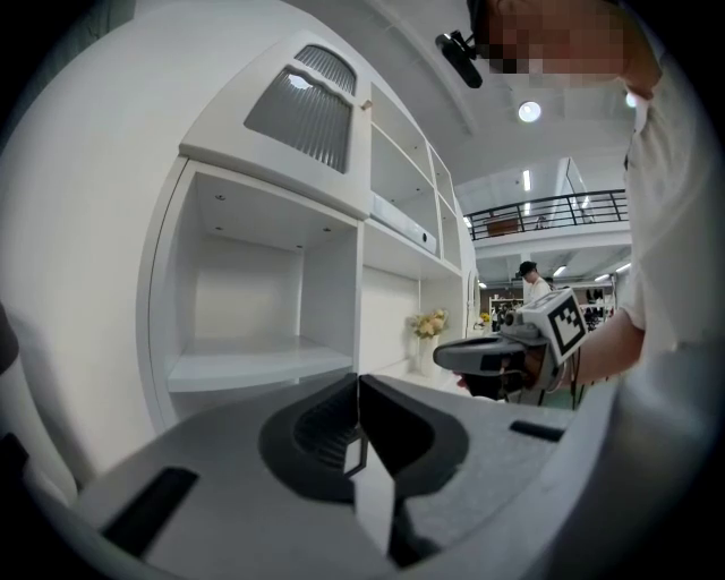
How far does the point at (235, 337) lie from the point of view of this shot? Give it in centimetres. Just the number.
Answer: 34.8
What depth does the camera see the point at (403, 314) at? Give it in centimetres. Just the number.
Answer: 83.4
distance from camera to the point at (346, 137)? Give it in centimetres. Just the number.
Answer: 27.4
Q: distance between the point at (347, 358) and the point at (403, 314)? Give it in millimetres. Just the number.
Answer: 609
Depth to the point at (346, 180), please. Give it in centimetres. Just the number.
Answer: 26.2
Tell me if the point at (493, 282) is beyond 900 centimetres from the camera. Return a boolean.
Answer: false
